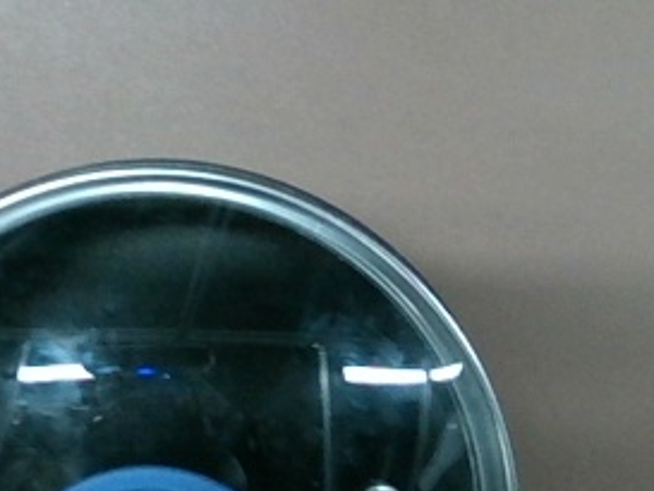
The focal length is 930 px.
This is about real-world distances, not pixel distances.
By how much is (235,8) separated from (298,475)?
0.493 feet

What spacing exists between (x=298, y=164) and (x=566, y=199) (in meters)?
0.088

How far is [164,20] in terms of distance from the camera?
0.954ft

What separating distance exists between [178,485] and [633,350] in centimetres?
19.9

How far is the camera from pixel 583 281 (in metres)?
0.321

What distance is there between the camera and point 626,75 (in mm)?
317

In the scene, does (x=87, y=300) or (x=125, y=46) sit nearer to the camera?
(x=87, y=300)

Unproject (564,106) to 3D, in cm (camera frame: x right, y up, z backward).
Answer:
(7.5, 4.6, -31.5)

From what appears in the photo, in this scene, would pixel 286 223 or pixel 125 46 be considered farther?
pixel 125 46

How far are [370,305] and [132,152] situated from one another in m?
0.109

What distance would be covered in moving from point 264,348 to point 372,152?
0.340ft

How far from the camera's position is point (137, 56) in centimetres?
29.1

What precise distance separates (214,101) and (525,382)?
13.7 cm

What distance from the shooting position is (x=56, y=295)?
0.706ft

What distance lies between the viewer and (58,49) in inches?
11.26

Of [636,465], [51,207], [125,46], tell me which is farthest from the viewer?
[636,465]

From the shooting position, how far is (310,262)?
0.222 metres

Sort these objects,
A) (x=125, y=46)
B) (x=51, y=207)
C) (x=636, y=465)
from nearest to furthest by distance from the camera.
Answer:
1. (x=51, y=207)
2. (x=125, y=46)
3. (x=636, y=465)

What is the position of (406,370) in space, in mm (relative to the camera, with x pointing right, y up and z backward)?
(18, -29, -227)

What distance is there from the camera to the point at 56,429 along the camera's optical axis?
0.691ft

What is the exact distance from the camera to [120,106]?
0.955ft

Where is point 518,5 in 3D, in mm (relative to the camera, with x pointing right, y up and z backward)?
(61, 78, -309)
